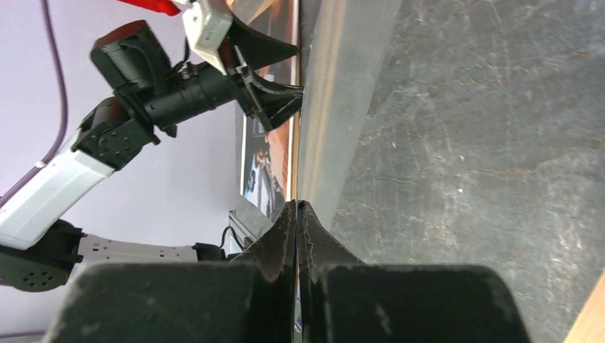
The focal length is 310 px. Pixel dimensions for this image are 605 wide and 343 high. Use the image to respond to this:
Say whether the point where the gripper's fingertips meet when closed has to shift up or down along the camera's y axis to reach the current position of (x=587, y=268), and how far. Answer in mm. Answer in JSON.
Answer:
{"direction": "down", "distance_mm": 33}

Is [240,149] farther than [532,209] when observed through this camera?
Yes

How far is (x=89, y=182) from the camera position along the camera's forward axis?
0.39 m

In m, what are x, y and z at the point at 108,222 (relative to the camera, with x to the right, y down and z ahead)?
(-0.514, 0.134, 0.820)

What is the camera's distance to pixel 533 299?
18.4cm

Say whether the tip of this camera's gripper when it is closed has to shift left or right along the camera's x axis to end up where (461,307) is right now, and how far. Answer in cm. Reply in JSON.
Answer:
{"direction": "right", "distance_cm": 1.8}

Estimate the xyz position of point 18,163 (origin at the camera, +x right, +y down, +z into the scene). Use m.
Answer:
(-0.668, -0.022, 0.725)

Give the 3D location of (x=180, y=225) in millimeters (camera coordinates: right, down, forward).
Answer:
(-352, 155, 902)

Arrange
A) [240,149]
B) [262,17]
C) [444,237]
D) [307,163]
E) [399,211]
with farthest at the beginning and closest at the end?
[240,149] > [262,17] > [307,163] > [399,211] > [444,237]

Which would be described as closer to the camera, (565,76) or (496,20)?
(565,76)

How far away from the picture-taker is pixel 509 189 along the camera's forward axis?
0.638ft

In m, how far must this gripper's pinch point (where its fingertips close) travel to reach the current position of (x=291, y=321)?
0.09

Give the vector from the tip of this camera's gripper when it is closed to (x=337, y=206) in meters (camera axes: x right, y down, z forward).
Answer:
(0.046, 0.025, 0.232)

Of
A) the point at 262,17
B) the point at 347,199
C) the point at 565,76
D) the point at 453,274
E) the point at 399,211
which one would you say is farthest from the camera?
the point at 262,17

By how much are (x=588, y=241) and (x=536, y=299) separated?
4.6 cm

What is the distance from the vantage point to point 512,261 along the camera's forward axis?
19.4cm

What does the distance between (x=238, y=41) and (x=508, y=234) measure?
36.1cm

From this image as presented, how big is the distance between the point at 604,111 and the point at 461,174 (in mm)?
86

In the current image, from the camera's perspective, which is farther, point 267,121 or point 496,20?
point 267,121

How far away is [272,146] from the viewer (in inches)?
22.62

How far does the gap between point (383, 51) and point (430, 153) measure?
116 millimetres

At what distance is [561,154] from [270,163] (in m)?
0.47

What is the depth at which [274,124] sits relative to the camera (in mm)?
405

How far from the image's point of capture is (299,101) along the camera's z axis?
0.40 meters

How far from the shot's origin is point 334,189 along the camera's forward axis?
15.26 inches

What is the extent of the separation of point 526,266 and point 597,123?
3.51 inches

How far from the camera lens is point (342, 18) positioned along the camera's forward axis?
1.172ft
